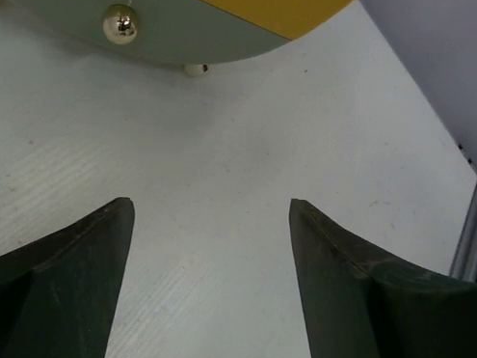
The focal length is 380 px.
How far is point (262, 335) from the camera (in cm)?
29.1
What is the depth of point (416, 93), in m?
0.544
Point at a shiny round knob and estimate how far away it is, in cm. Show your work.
Pixel: (119, 21)
Edges: (119, 5), (119, 44)
Span in the image = 44 − 5 = 39 px
Real span ≈ 2.3 cm
Distance = focal length × real span / span in the image = 380 × 2.3 / 39 = 22.4 cm
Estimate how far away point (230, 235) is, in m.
0.302
